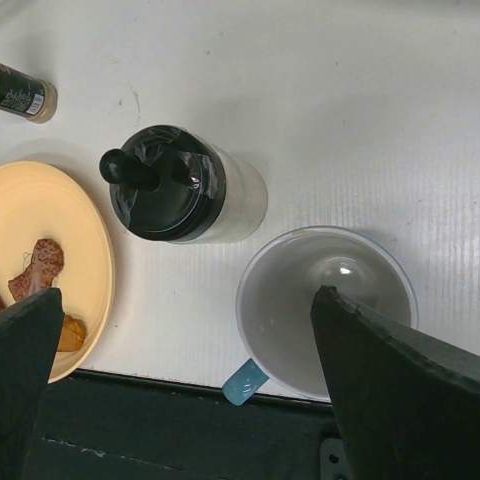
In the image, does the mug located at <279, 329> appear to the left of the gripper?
No
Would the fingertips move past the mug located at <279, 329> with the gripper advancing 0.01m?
No
